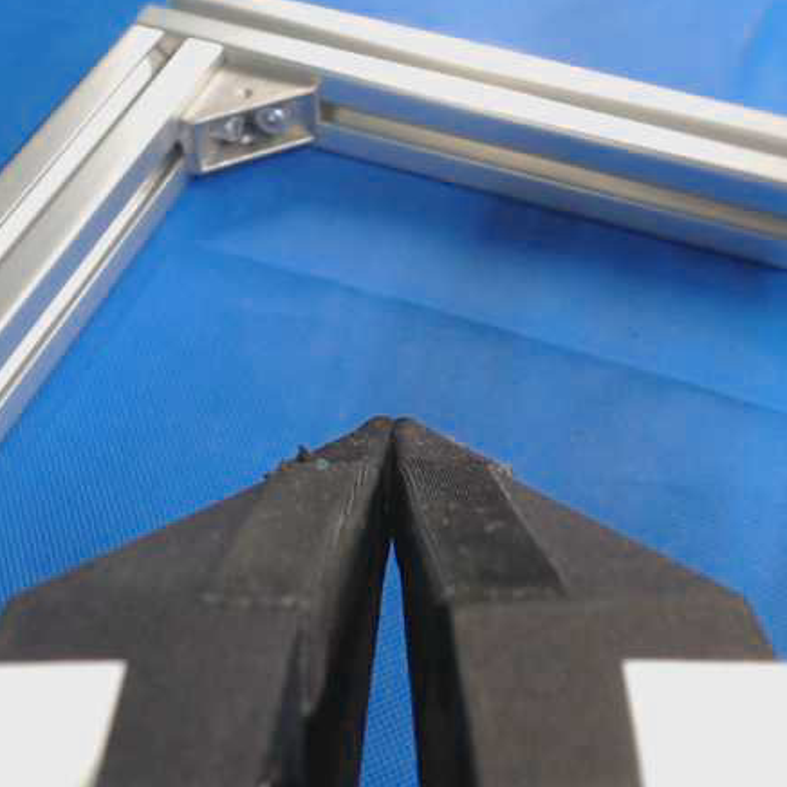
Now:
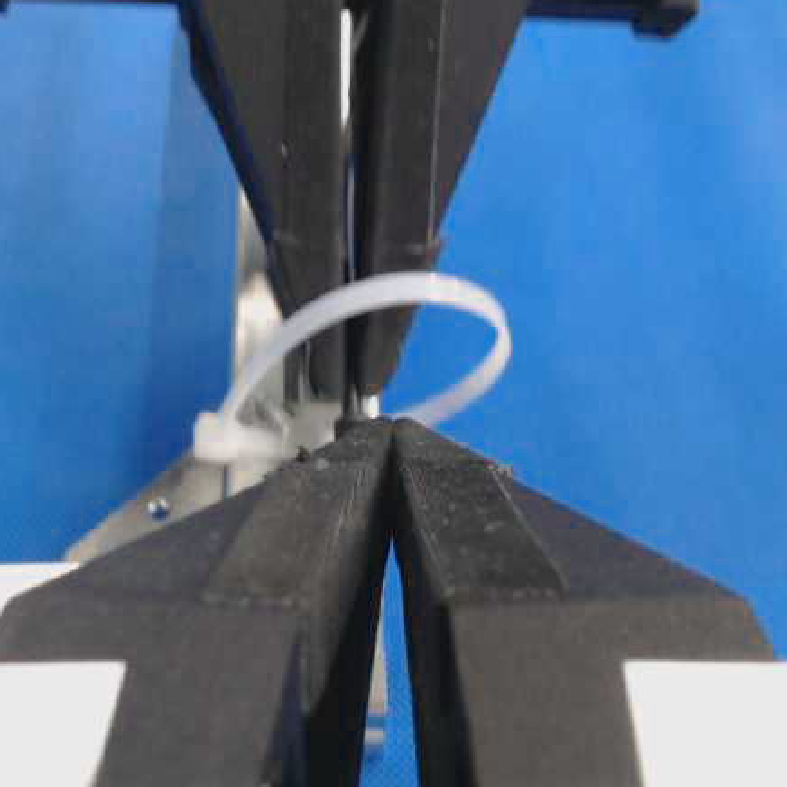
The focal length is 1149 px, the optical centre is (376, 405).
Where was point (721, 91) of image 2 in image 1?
out of view
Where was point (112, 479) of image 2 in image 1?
out of view
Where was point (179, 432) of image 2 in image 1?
out of view
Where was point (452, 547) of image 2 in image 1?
on the gripper
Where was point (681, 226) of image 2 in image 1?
out of view
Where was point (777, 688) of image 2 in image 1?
on the gripper
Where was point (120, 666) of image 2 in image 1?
on the gripper
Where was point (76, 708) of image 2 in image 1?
on the gripper
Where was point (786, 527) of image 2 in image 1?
out of view
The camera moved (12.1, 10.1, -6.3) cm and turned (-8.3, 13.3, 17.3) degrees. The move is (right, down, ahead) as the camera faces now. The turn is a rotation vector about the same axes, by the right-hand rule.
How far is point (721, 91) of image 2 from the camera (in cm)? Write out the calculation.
In image 1: out of view, so can't triangulate
Estimated depth ≈ 32.3 cm
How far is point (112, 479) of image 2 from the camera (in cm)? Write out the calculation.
In image 1: out of view, so can't triangulate
Estimated depth ≈ 24.2 cm
